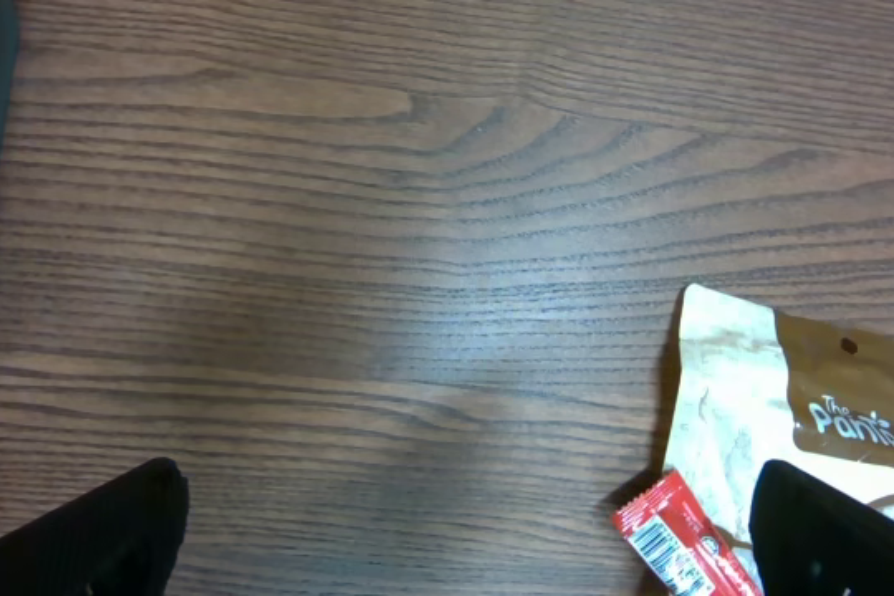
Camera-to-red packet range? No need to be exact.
I'd estimate 0.21 m.
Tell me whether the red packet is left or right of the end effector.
I'm going with right.
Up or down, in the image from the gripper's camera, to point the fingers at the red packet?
Down in the wrist-cam view.
